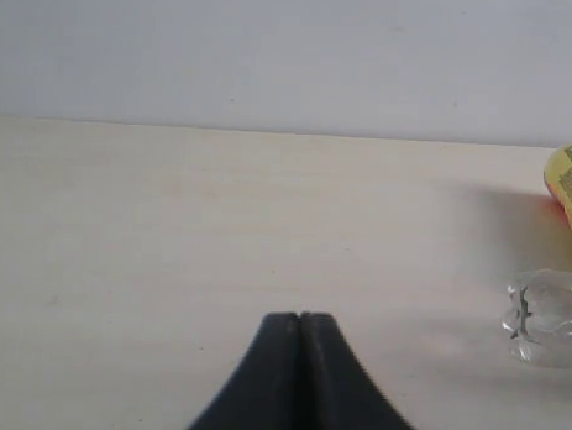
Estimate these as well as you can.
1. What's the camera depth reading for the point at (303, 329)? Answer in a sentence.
The distance between the lens and the point at (303, 329) is 10.8cm.
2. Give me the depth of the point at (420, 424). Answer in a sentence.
In camera coordinates, the point at (420, 424) has a depth of 35.3cm.
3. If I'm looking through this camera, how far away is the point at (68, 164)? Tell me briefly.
The point at (68, 164) lies at roughly 59.7cm from the camera.
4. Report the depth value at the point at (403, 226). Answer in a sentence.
Seen from the camera, the point at (403, 226) lies at a depth of 53.5cm.
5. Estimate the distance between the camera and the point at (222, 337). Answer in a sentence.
The estimated depth of the point at (222, 337) from the camera is 40.5cm.
